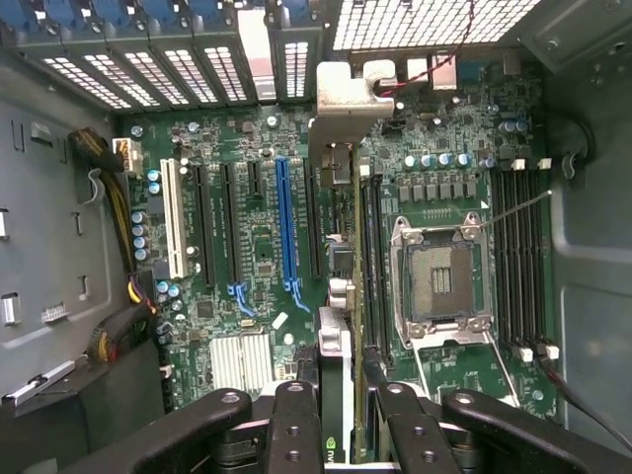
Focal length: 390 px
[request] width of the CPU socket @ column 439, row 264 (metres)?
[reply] 0.077 metres
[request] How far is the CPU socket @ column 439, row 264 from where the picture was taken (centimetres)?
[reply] 29.9 centimetres
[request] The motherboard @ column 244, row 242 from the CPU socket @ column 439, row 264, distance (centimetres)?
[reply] 15.0 centimetres
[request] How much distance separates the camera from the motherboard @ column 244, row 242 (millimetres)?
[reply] 293 millimetres
